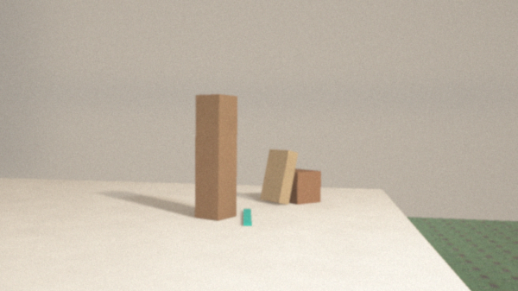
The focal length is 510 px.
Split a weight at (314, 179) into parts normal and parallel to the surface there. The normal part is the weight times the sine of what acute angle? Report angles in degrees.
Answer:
0
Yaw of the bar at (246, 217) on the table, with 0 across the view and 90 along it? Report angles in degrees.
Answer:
88
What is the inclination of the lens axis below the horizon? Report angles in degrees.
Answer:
2
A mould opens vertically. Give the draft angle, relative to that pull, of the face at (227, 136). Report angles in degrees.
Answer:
0
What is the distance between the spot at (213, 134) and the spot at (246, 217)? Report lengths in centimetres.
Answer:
11.1
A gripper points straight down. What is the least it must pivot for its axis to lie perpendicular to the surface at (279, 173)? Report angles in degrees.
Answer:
77
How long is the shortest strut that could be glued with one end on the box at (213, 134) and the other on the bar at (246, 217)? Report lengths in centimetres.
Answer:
0.9
